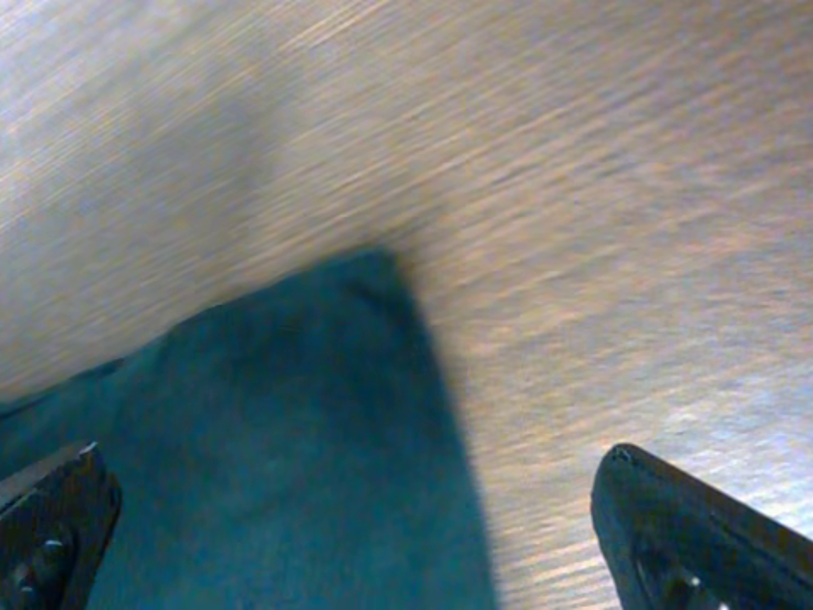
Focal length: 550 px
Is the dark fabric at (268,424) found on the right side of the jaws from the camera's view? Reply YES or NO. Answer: NO
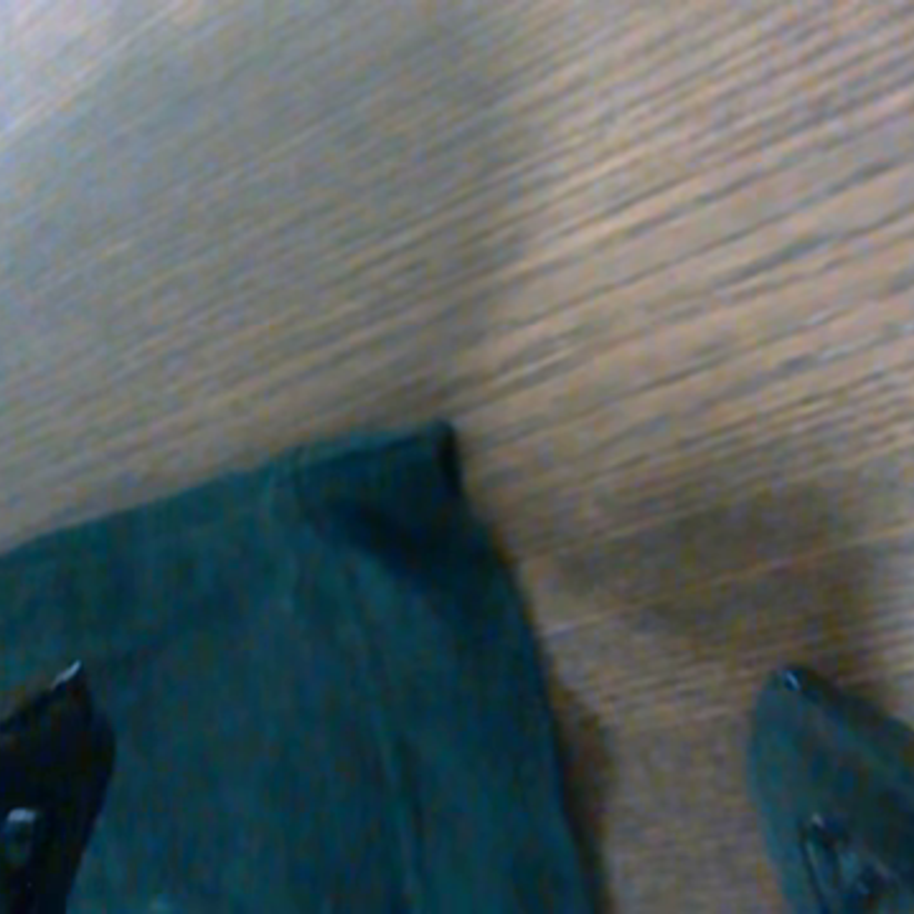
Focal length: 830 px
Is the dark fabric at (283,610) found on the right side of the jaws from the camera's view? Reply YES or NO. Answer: NO
